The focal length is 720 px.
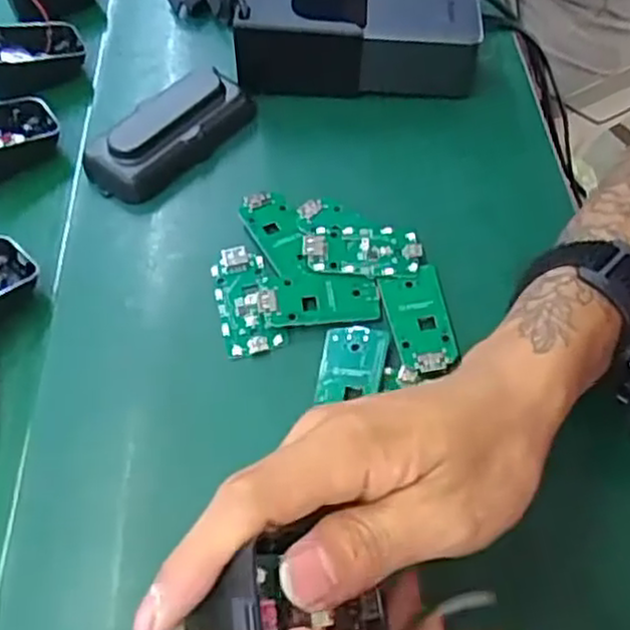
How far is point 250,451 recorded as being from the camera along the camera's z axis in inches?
13.82

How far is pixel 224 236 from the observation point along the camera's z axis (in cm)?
41.0

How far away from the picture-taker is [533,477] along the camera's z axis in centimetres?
25.8

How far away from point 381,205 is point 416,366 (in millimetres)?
106

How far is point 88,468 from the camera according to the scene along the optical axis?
1.158 feet

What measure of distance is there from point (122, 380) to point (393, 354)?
136 mm

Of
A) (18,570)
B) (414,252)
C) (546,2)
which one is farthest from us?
(546,2)

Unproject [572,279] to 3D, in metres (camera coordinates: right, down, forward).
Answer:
(0.114, -0.016, 0.315)

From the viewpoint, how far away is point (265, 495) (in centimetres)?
22.5

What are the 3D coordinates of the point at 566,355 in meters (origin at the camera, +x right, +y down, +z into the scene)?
(0.099, 0.015, 0.285)

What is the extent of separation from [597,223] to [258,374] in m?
0.184

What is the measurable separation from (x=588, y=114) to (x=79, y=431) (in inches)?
27.33

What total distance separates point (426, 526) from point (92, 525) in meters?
0.169

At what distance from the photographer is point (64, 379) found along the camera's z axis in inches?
14.82

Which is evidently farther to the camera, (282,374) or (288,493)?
(282,374)

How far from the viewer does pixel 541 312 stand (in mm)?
304

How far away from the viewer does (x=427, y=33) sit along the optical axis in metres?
0.428

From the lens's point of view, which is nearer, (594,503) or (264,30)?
(594,503)

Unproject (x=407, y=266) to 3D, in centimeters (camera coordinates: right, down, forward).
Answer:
(5.1, -2.8, 39.4)

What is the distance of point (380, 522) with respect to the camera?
0.237 meters

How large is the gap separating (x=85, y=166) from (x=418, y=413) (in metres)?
0.281

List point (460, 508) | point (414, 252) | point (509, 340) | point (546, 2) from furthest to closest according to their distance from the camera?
point (546, 2), point (414, 252), point (509, 340), point (460, 508)

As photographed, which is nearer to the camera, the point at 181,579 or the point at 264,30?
the point at 181,579
